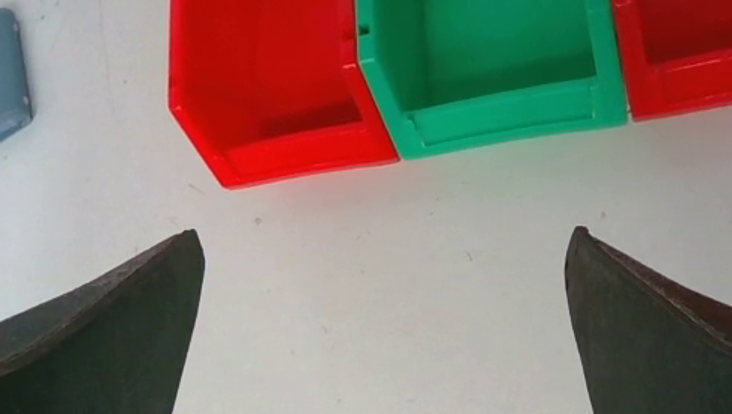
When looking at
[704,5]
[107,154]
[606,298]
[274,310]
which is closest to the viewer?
[606,298]

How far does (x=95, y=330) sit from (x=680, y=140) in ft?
1.01

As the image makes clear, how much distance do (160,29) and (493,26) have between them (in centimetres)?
26.2

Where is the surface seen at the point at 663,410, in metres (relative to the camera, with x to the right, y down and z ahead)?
(0.045, 0.031, 0.098)

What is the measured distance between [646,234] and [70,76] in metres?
0.45

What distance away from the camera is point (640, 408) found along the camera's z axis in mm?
106

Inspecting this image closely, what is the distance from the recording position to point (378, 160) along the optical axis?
366 mm

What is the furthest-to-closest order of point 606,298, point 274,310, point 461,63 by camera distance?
point 274,310 → point 461,63 → point 606,298

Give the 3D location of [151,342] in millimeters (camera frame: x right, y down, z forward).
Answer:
(-39, 24, 120)

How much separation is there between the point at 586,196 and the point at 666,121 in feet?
0.18

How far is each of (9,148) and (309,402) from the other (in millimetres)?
347

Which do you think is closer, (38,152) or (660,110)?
(660,110)

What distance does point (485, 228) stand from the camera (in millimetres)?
364

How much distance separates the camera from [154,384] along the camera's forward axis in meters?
0.12

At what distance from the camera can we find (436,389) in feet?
1.19

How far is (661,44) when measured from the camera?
1.092 feet

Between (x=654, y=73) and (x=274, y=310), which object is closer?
(x=654, y=73)

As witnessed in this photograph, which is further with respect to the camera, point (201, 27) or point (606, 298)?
point (201, 27)

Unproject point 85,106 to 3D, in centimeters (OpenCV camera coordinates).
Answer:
(-22.2, -8.0, 51.7)

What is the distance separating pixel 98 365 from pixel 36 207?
478mm

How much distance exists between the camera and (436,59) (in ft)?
1.27

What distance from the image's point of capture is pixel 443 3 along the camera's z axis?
0.39m

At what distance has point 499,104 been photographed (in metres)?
0.32
